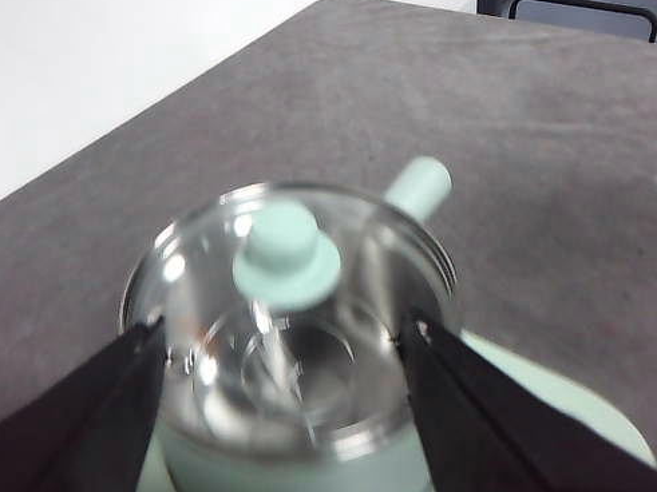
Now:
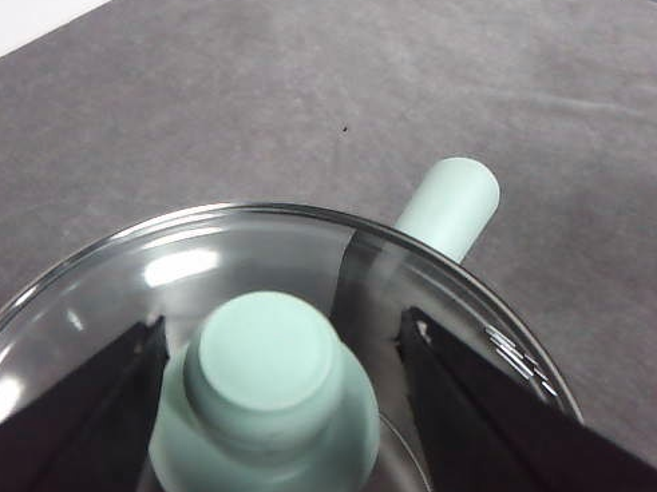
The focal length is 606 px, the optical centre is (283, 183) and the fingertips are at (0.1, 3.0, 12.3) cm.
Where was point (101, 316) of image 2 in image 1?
[215, 242]
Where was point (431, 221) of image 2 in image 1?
[402, 195]
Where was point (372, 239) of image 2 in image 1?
[357, 201]
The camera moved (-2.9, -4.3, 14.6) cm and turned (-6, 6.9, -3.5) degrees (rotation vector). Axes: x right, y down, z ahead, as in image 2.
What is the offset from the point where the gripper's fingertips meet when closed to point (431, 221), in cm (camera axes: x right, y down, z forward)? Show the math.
Same point in image 1: (402, 195)
Lens distortion: small
With the camera's turn undone = (402, 195) rotated by (6, -6.9, 3.5) degrees = (329, 137)
Disparity in x = 329 - 431 = -102 px
Pixels from centre = 329 - 283 = 46 px
Depth = (focal length × move right - pixels from centre × move ahead) / disparity = (606 × (-2.9) - 46 × 14.6) / (-102) = (-1757.4 - 671.6) / (-102) = -2429 / (-102) = 23.8 cm
Right of the camera = (x - centre x) × depth / focal length = (431 - 283) × 23.8 / 606 = 5.8 cm
Down from the camera = (y - centre y) × depth / focal length = (221 - 183) × 23.8 / 606 = 1.5 cm
From the fingertips = (right, down, depth) - fingertips = (5.8, 1.5, 23.8) - (0.1, 3.0, 12.3) = (5.7, -1.5, 11.5) cm
Is that point where the fingertips would close? no
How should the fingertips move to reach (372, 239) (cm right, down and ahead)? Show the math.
Same point in image 1: (357, 201)
Lens distortion: small
With the camera's turn undone = (357, 201) rotated by (6, -6.9, 3.5) degrees = (284, 140)
Disparity in y = 140 - 239 = -99 px
Pixels from centre = 140 - 183 = -43 px
Depth = (focal length × move down - pixels from centre × move ahead) / disparity = (606 × (-4.3) - (-43) × 14.6) / (-99) = (-2605.8 - (-627.8)) / (-99) = -1978 / (-99) = 20.0 cm
Right of the camera = (x - centre x) × depth / focal length = (372 - 283) × 20.0 / 606 = 2.9 cm
Down from the camera = (y - centre y) × depth / focal length = (239 - 183) × 20.0 / 606 = 1.8 cm
From the fingertips = (right, down, depth) - fingertips = (2.9, 1.8, 20.0) - (0.1, 3.0, 12.3) = (2.8, -1.2, 7.7) cm
Is that point where the fingertips would close? no
